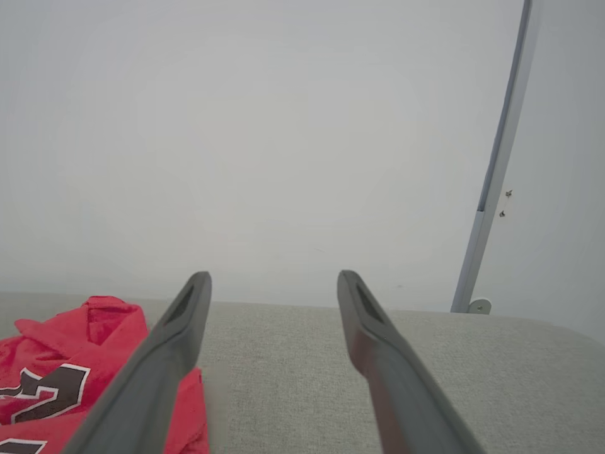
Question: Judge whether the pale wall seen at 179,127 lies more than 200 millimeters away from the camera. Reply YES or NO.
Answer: YES.

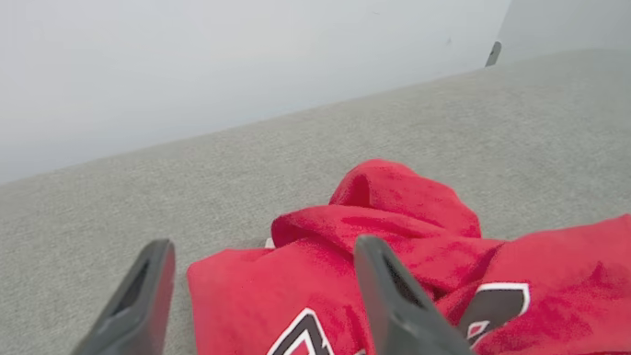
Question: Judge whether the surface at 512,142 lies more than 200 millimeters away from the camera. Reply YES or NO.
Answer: YES.

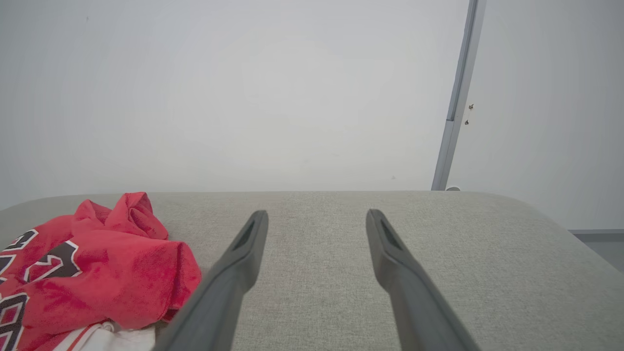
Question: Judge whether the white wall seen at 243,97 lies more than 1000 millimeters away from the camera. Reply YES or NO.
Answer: NO.

